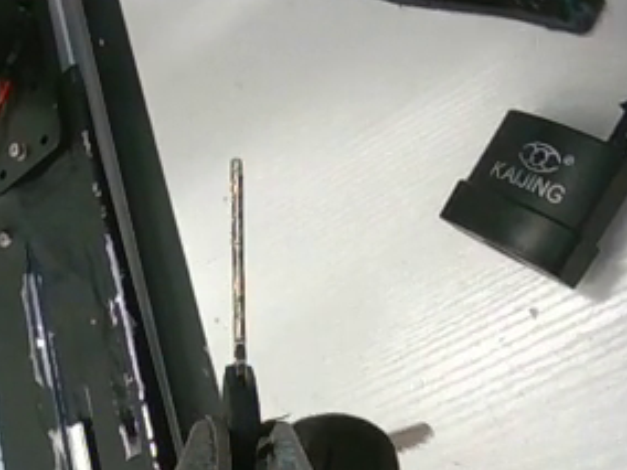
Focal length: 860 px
[INFO] farther from viewpoint the point at column 592, row 385 vs the point at column 323, row 7: the point at column 323, row 7
[INFO] camera distance difference the point at column 124, row 65 vs the point at column 266, row 382: 11 cm
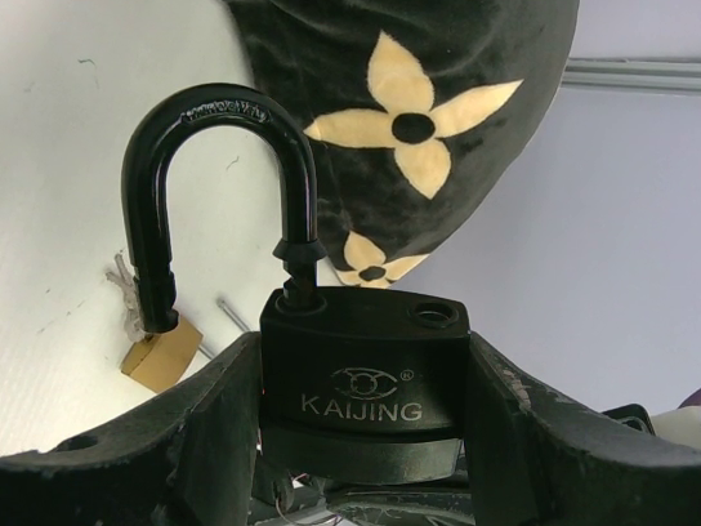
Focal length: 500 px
[INFO] farther from viewpoint the point at column 407, row 182 vs the point at column 204, row 119: the point at column 407, row 182
